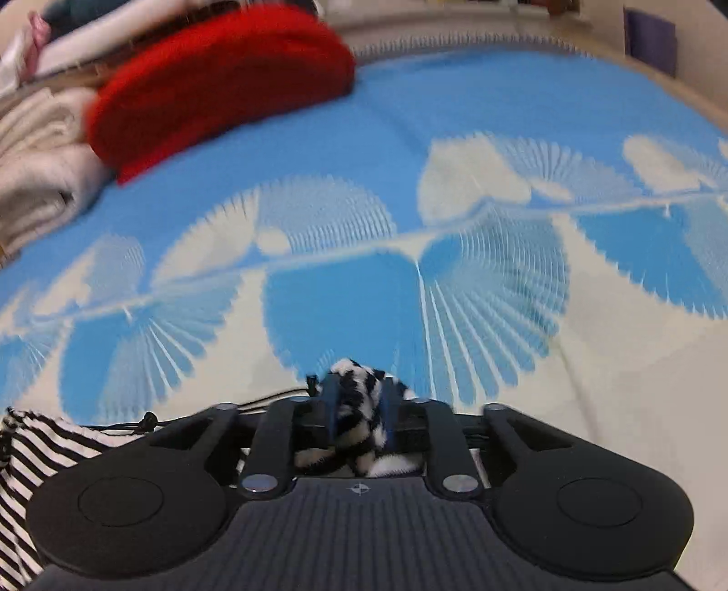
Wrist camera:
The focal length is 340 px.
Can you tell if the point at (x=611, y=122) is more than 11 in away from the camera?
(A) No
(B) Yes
B
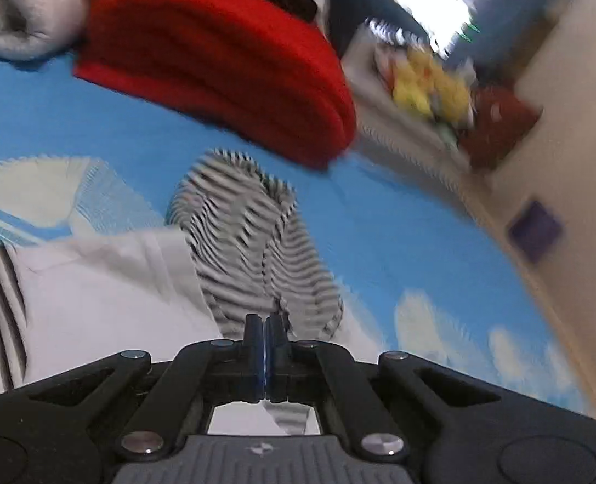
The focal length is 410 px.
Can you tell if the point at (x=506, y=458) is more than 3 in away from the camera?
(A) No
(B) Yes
A
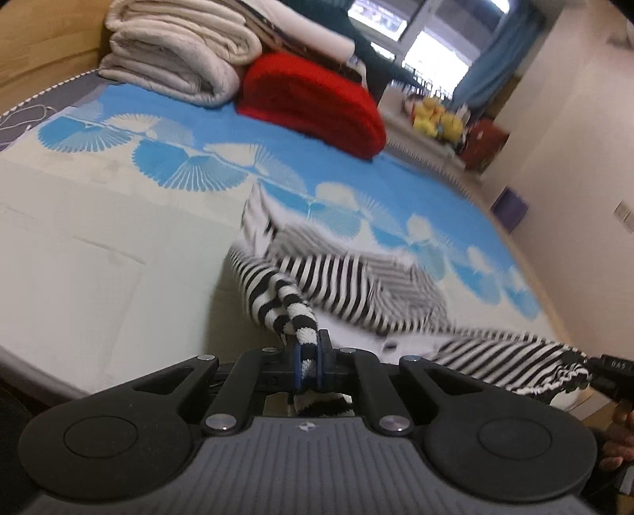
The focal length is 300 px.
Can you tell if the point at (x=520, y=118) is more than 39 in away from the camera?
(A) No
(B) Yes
B
